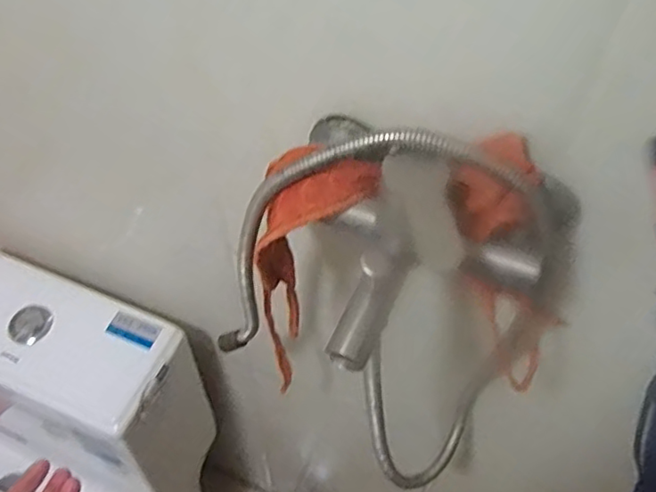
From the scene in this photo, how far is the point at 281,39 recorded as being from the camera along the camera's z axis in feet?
1.554

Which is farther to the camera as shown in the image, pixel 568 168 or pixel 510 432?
pixel 510 432

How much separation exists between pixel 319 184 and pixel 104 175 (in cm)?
64.2

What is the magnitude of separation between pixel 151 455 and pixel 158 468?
0.030 meters

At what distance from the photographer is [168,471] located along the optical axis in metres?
1.053

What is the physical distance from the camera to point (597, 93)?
15.80 inches

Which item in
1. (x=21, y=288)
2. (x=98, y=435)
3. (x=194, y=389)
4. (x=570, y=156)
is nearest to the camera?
(x=570, y=156)

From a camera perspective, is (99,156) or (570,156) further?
(99,156)

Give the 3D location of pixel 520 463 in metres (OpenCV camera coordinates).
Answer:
(0.402, 0.454, 1.300)

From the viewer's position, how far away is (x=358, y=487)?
137.2 centimetres

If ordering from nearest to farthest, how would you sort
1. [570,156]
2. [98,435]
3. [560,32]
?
[560,32] → [570,156] → [98,435]

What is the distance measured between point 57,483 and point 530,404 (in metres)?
1.042

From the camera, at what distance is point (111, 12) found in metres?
0.688

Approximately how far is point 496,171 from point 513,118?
0.048 m

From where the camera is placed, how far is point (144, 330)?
81.5 centimetres

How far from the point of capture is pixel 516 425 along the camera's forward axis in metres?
1.313

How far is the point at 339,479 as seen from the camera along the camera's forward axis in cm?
138.5

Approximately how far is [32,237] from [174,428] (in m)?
0.440

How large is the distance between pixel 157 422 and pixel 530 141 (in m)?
0.813

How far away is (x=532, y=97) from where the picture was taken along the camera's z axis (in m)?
0.420

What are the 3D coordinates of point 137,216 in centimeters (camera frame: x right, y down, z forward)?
(-30.7, -4.8, 96.9)

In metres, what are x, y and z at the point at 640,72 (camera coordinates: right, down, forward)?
(0.189, -0.105, 0.381)
